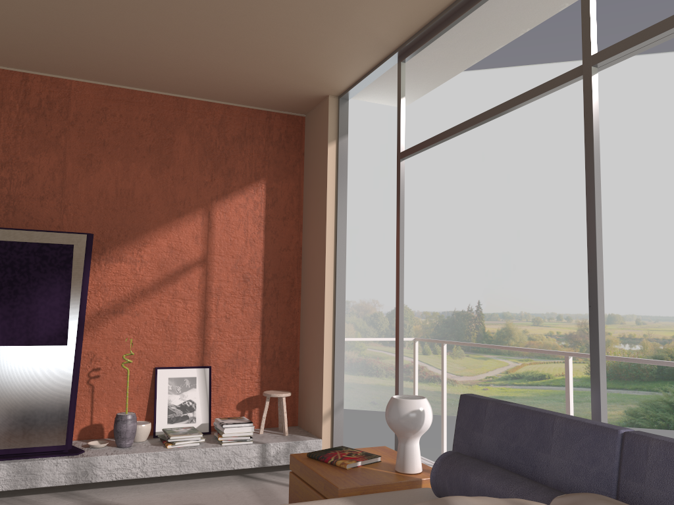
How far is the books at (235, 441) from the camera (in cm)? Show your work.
Edge pixels: (214, 437), (253, 441)
Actual size ≈ 31.0 cm
Apparent size = √((253 - 214)² + (441 - 437)²) = 39 px
Focal length ≈ 580 px
Depth = focal length × actual size / apparent size = 580 × 31.0 / 39 = 461.0 cm
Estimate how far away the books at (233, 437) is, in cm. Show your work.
Edge pixels: (214, 435), (252, 437)
Actual size ≈ 30.0 cm
Apparent size = √((252 - 214)² + (437 - 435)²) = 38 px
Depth = focal length × actual size / apparent size = 580 × 30.0 / 38 = 457.9 cm
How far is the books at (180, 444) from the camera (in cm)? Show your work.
Edge pixels: (162, 442), (204, 440)
Actual size ≈ 32.4 cm
Apparent size = √((204 - 162)² + (442 - 440)²) = 42 px
Depth = focal length × actual size / apparent size = 580 × 32.4 / 42 = 447.4 cm
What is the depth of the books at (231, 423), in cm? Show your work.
Edge pixels: (214, 423), (252, 421)
Actual size ≈ 30.3 cm
Apparent size = √((252 - 214)² + (423 - 421)²) = 38 px
Depth = focal length × actual size / apparent size = 580 × 30.3 / 38 = 462.5 cm
